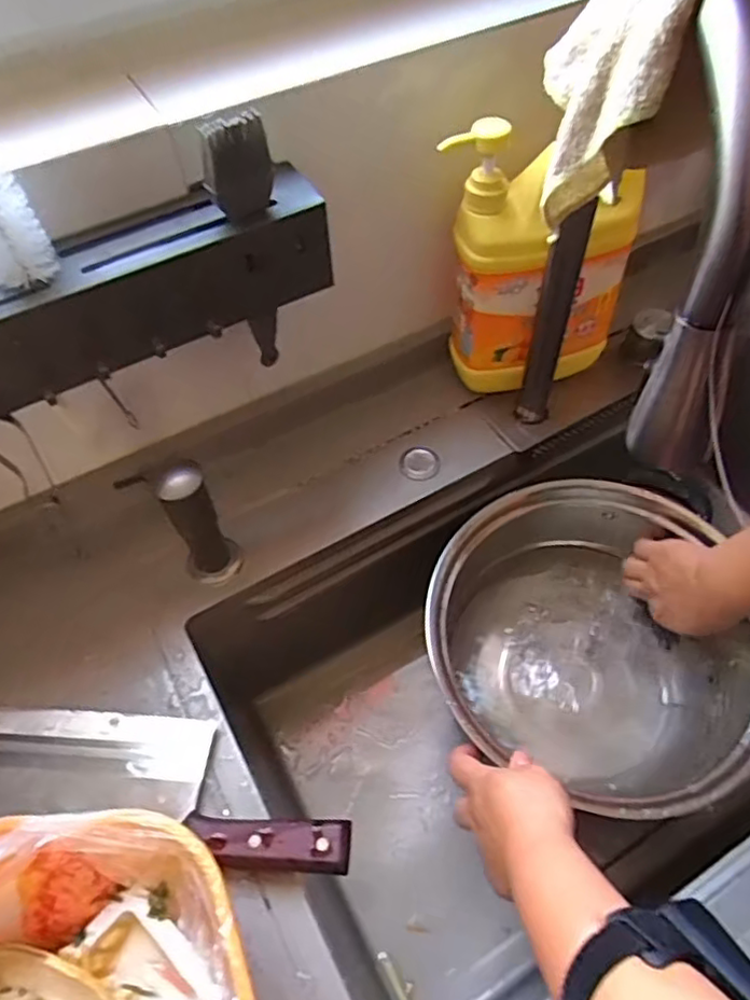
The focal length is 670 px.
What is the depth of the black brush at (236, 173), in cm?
40.8
